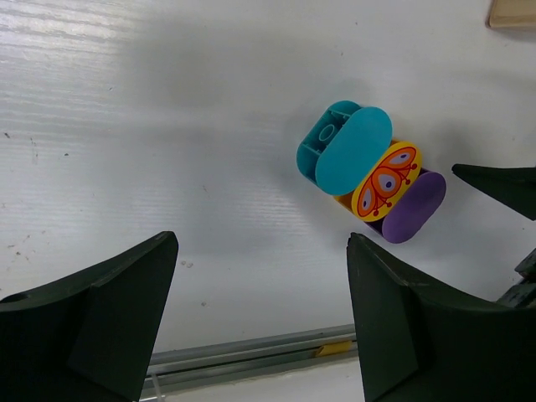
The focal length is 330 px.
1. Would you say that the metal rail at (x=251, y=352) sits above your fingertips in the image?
no
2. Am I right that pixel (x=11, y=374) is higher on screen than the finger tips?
no
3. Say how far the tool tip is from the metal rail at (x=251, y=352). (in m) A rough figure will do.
0.19
